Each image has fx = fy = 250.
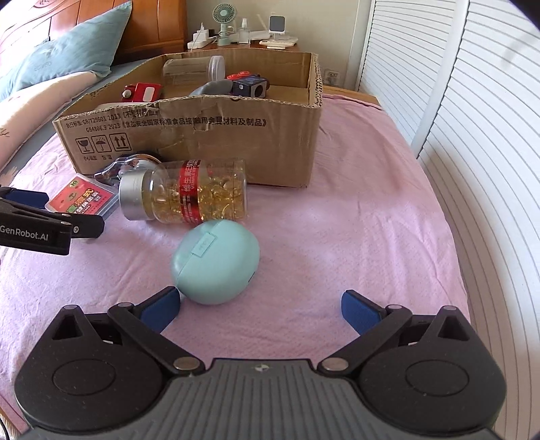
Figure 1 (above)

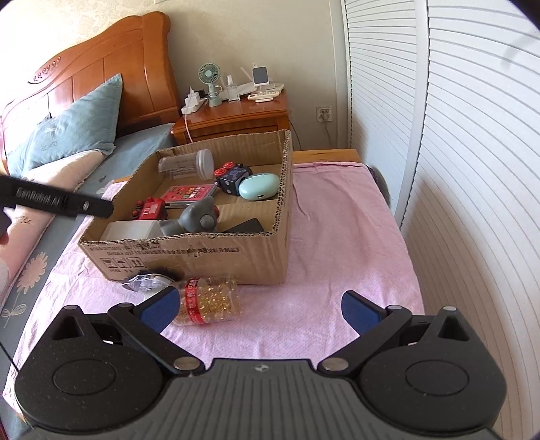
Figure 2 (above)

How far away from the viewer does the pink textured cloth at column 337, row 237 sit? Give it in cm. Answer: 29.7
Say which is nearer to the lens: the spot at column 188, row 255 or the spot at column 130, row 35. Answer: spot at column 188, row 255
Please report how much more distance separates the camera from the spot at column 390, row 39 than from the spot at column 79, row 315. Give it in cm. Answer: 42.5
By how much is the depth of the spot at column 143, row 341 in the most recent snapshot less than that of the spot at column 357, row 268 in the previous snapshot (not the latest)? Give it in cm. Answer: 10.2
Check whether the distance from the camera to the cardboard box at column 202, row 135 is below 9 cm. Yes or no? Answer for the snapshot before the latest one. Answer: No
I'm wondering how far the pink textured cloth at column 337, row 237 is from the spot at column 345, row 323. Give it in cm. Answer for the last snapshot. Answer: 11.3
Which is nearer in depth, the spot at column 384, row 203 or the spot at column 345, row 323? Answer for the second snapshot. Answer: spot at column 345, row 323
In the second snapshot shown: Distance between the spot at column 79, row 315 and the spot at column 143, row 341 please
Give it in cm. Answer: 3.2
